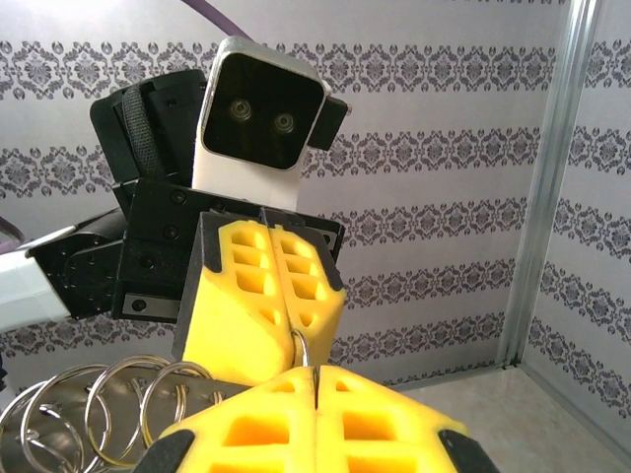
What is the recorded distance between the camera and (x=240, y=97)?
0.481 ft

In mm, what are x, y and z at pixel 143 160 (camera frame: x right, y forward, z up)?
(-98, 219, 46)

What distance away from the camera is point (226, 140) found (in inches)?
6.16

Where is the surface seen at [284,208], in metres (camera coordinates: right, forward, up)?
(-0.016, 0.196, 0.016)

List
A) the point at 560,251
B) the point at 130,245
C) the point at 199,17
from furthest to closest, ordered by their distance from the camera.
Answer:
the point at 560,251 → the point at 199,17 → the point at 130,245

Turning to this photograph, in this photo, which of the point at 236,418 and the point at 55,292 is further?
the point at 55,292

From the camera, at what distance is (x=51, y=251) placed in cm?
24.7

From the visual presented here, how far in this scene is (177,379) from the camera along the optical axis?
0.341 ft

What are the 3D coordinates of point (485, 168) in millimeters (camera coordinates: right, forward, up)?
(319, 726, 137)

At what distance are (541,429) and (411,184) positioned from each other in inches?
19.72

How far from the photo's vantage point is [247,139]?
0.158 metres

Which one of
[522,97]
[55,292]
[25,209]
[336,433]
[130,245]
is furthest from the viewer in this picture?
[522,97]

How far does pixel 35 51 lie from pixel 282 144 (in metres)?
0.534

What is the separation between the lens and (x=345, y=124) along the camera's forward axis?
24.98 inches

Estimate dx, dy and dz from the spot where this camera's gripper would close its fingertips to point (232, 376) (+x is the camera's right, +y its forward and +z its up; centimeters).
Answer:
(-2.5, 1.9, -0.4)

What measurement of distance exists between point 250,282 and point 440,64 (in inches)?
24.97

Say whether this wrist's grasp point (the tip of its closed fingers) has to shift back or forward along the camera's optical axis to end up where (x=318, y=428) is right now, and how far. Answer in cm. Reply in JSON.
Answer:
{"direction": "back", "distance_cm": 2.8}

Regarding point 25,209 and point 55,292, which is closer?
point 55,292

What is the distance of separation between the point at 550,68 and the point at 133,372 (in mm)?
819

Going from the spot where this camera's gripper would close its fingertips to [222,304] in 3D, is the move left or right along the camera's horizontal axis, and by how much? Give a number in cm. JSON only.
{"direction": "left", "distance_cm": 2.8}

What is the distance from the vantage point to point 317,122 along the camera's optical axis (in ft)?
0.554

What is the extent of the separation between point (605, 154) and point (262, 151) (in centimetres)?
71.7

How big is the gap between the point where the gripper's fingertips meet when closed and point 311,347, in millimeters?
19

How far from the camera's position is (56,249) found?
0.810 ft

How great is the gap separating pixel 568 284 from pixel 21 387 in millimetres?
1022

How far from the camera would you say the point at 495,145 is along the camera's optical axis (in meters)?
0.713

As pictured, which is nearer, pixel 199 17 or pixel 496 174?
pixel 199 17
